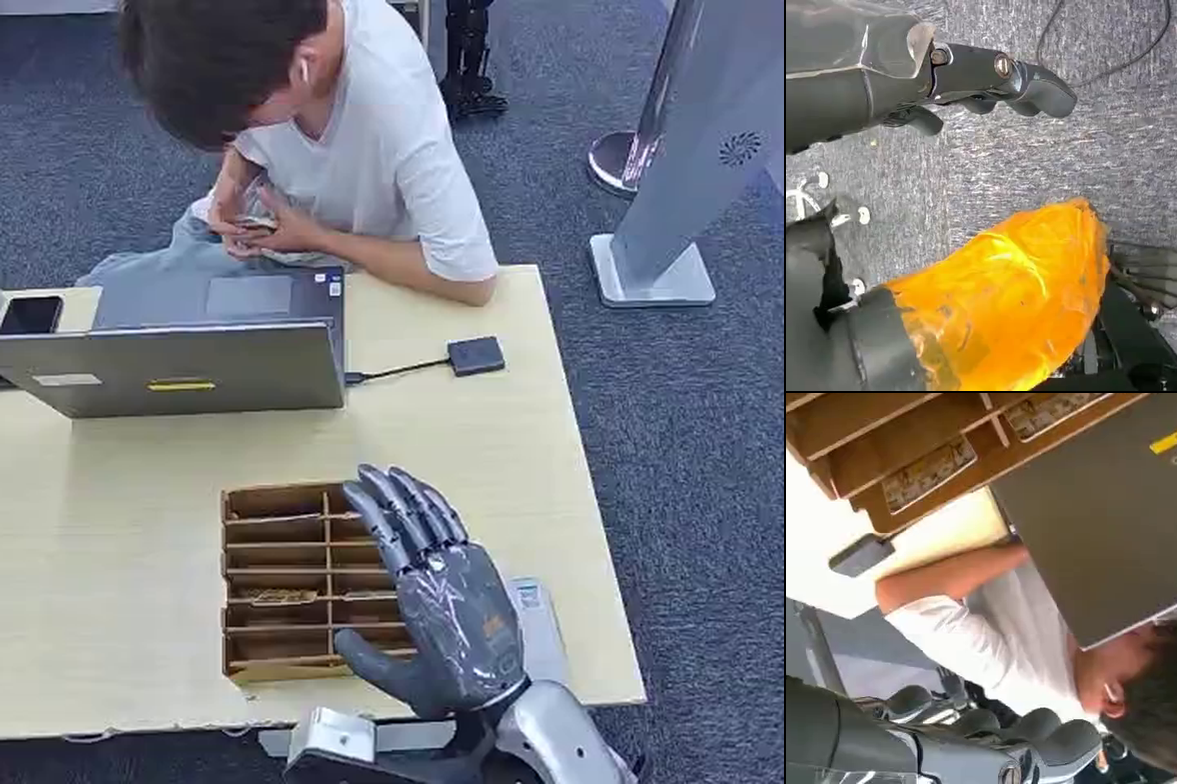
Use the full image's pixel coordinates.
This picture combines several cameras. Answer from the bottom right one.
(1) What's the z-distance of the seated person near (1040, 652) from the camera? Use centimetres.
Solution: 69.1cm.
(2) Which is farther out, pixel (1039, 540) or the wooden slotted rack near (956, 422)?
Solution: Pixel (1039, 540).
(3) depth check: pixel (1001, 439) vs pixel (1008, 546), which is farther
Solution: Pixel (1008, 546).
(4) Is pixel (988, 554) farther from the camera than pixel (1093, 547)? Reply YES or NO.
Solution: YES.
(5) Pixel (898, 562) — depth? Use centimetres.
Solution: 63.0cm.
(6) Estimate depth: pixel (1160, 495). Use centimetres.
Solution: 38.1cm.
